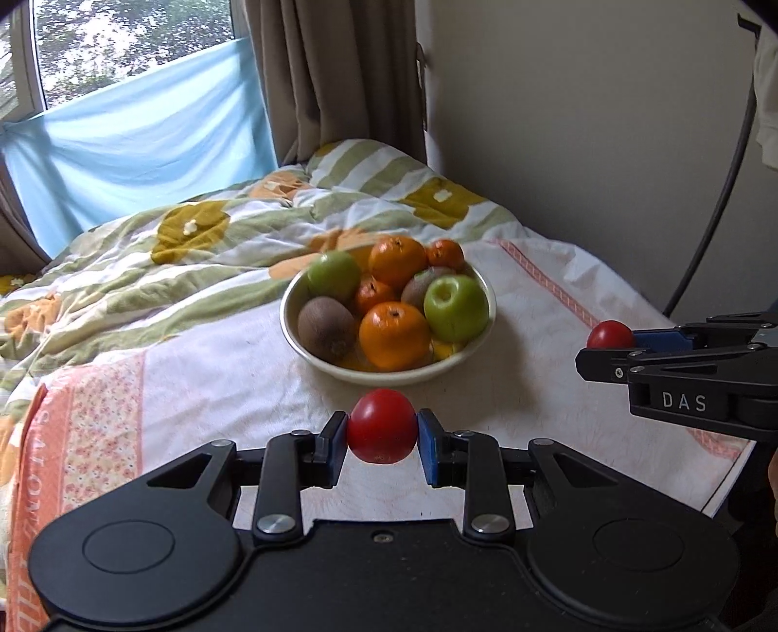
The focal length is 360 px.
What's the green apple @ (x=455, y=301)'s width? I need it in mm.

52 mm

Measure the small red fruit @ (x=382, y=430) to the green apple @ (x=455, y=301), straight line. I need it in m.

0.161 m

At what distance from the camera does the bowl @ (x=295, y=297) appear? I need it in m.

0.347 m

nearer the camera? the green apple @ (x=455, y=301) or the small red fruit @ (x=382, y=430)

the small red fruit

